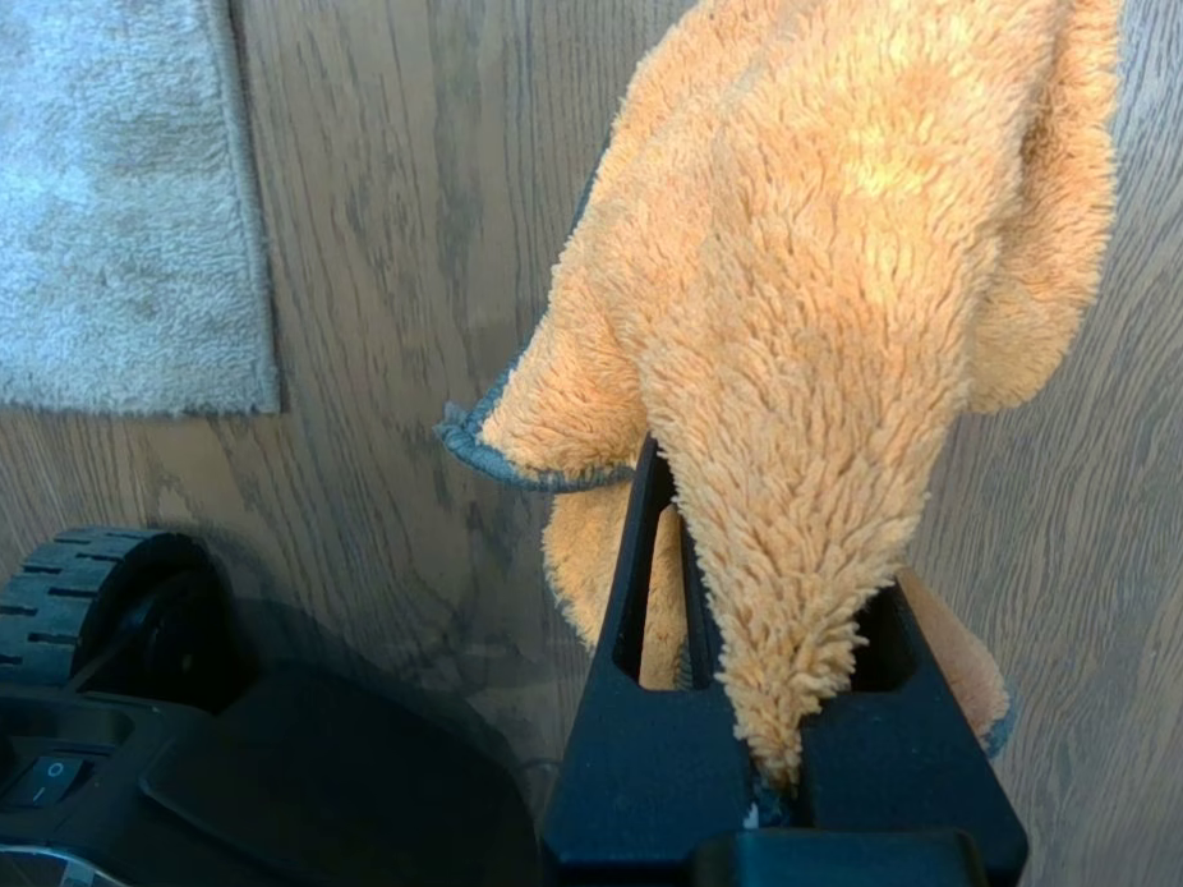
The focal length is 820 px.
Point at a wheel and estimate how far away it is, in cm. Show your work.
Position in the image: (90, 573)
Edge pixels: (40, 547), (109, 641)
Size in pixels = √((109 − 40)² + (641 − 547)²) = 117 px
Physical size ≈ 6.3 cm
Distance from the camera = focal length × physical size ÷ size in pixels = 820 × 6.3 ÷ 117 = 44.2 cm
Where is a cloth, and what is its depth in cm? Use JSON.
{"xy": [61, 285], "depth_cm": 43.2}
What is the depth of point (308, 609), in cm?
53.9
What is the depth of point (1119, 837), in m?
0.598
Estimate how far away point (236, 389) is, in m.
0.459
